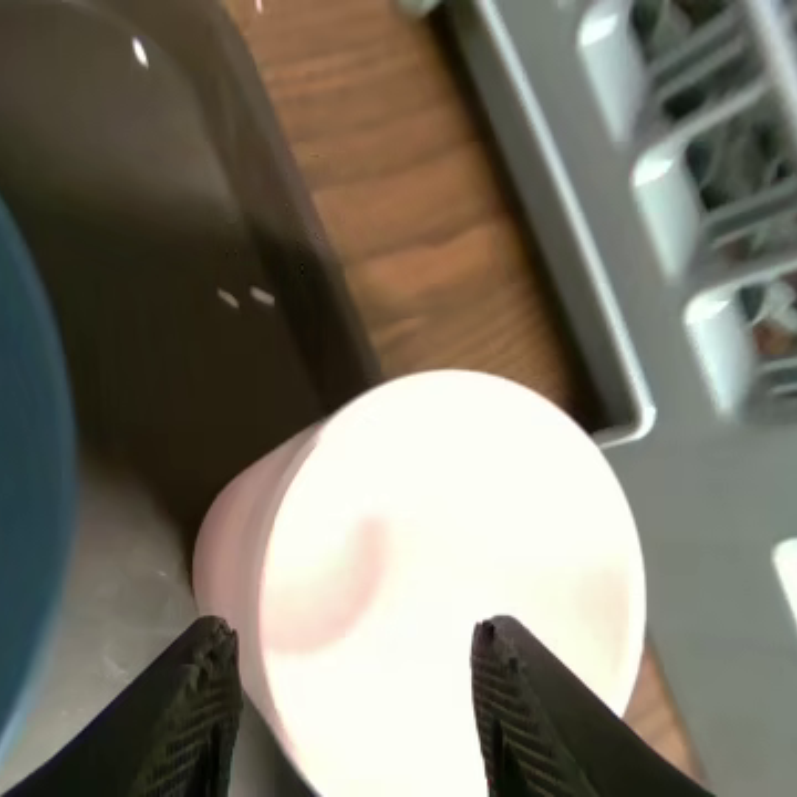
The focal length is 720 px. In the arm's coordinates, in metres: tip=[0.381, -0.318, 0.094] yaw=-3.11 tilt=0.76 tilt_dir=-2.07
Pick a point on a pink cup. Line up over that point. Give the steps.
Pink cup: at (426, 519)
Going straight down, the gripper lands at: (306, 641)
Gap right in the image ≈ 0.020 m
Gap up in the image ≈ 0.018 m
Image right, in the arm's axes = (cos(yaw), sin(yaw)) = (cos(-3.11), sin(-3.11)) = (-1.000, -0.032)
Image up, in the arm's axes = (-sin(yaw), cos(yaw)) = (0.032, -1.000)
Move = gap right × image right + gap up × image up = 0.020 × (-1.000, -0.032) + 0.018 × (0.032, -1.000) = (-0.019, -0.019) m
Target = tip + move = (0.381, -0.318) + (-0.019, -0.019) = (0.362, -0.337) m
Length of the move = √((-0.019)² + (-0.019)²) = 0.027 m
Lined up already (within 0.02 m)? 0.027 ≥ 0.02, so no
